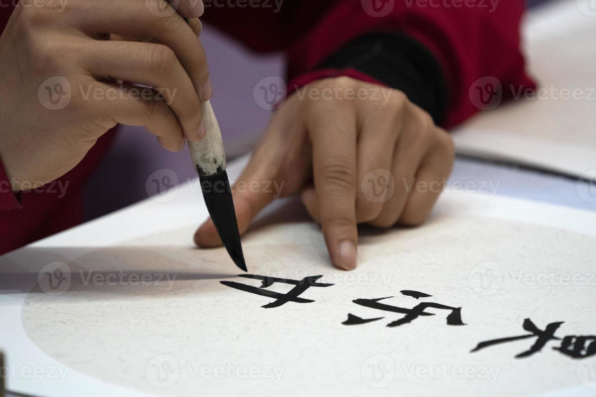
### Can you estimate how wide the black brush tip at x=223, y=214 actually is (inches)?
0.5in

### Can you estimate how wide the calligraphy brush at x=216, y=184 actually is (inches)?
0.5in

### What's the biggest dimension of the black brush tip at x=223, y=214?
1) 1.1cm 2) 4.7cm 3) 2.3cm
2

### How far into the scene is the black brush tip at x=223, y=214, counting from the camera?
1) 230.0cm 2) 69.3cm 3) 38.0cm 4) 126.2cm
3

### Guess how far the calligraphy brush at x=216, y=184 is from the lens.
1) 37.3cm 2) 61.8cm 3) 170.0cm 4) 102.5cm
1

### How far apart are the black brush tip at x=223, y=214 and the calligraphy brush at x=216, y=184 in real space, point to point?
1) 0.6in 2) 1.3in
1

